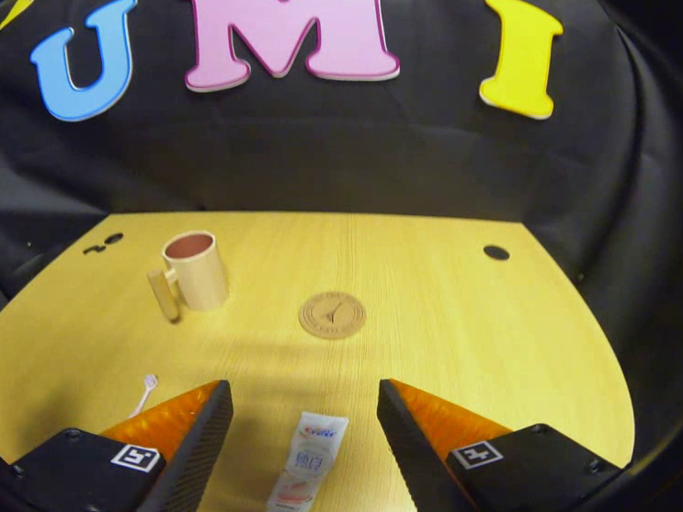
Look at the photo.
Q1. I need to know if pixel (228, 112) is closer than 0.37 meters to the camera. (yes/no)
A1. No

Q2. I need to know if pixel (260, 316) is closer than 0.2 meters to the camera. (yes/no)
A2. No

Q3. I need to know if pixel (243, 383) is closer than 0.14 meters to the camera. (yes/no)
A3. No

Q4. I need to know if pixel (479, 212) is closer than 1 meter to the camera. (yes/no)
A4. Yes

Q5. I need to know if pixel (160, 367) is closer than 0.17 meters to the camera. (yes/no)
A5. No

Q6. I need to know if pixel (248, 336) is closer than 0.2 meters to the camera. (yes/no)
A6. No

